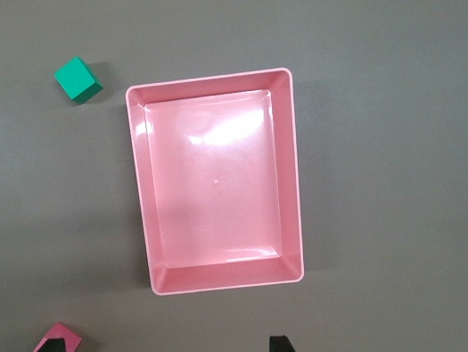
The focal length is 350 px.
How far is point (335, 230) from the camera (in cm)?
62.5
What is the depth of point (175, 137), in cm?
60.6
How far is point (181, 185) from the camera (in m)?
0.620
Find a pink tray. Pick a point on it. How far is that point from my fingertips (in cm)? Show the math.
Where the fingertips would meet: at (168, 341), depth ≈ 16.4 cm
Pink tray: at (213, 138), depth ≈ 60.4 cm
Forward = object depth - fingertip depth = 60.4 - 16.4 = 44.0 cm
Right of the fingertips ≈ 5.0 cm
Down from the fingertips ≈ -19.4 cm
Total distance = sqrt(forward^2 + right^2 + down^2) = sqrt(44.0^2 + 5.0^2 + (-19.4)^2) = 48.3 cm
